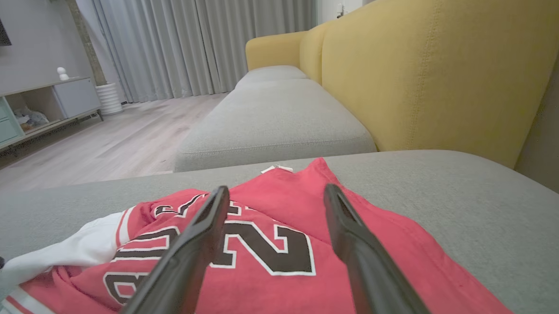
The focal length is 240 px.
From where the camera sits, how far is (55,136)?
2.25 meters

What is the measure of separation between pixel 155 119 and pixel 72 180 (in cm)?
127.4

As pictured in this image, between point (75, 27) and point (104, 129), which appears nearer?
point (104, 129)

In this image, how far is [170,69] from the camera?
11.187ft

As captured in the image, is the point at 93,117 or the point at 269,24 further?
the point at 269,24

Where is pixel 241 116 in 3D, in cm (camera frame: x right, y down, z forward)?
(-12.2, -12.8, 75.3)

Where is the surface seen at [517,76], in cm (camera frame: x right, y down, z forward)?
(47.1, -16.0, 46.6)

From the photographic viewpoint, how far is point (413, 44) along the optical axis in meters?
0.50

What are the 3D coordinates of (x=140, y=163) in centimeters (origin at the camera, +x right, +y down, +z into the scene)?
(-85.2, 4.0, 141.3)

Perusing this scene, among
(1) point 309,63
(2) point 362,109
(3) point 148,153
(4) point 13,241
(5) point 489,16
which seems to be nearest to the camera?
(4) point 13,241

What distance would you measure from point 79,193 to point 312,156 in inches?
18.81

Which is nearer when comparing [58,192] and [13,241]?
[13,241]

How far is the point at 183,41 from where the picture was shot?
328.2cm

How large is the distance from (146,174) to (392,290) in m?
1.43

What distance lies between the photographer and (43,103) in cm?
207.7

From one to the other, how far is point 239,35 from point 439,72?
10.788 ft

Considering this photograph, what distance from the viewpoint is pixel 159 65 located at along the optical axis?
3.39 metres

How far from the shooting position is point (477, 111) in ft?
1.62

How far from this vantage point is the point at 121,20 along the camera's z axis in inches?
123.99

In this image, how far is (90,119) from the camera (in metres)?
2.80

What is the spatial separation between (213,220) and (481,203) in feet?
1.04

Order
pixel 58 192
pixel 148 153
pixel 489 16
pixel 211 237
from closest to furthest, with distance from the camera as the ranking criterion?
pixel 211 237 < pixel 58 192 < pixel 489 16 < pixel 148 153

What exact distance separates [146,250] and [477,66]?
2.010 feet
